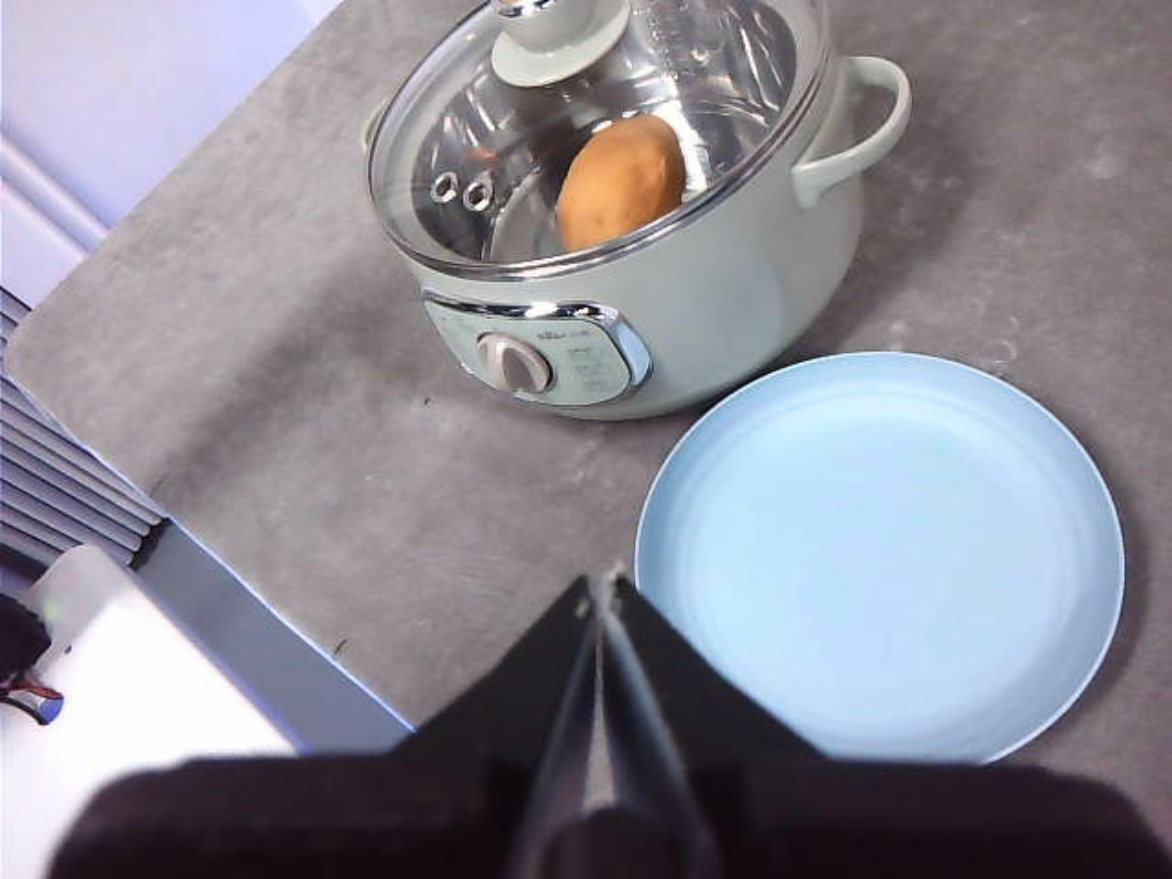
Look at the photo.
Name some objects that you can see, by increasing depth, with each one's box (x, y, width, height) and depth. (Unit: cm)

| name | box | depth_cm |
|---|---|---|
| electric cooking pot | [363, 0, 547, 419] | 34.3 |
| light blue plate | [635, 353, 489, 409] | 37.1 |
| glass pot lid | [368, 0, 460, 278] | 46.6 |

